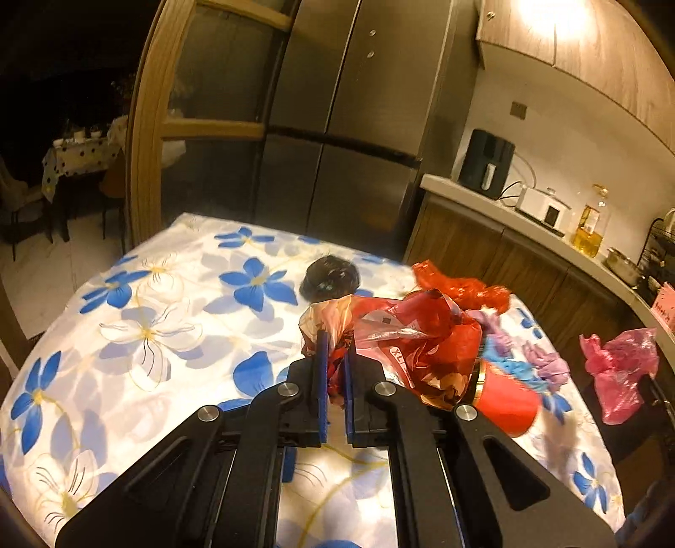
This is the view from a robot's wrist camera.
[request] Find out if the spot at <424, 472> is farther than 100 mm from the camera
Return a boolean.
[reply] false
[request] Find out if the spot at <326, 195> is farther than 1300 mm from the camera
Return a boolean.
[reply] false
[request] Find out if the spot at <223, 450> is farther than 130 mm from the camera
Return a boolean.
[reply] false
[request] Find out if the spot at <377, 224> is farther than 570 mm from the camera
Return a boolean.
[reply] true
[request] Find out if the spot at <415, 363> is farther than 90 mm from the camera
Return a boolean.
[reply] true
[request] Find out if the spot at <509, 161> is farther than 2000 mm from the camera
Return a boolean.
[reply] false
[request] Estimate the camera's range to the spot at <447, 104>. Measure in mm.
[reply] 760
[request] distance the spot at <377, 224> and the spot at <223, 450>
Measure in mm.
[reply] 883
